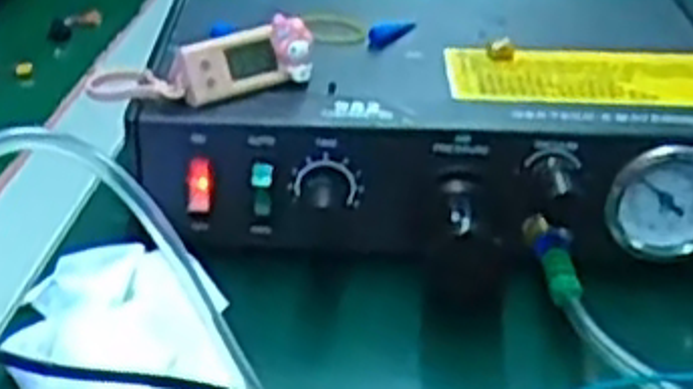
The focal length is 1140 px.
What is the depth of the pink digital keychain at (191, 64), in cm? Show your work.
Opposite edges: (85, 93), (313, 41)
True size: about 9.0 cm
Size in the image = sqrt((313 - 85)^2 + (93 - 41)^2) = 234 px
Depth = focal length * true size / size in the image = 1140 * 9.0 / 234 = 43.8 cm
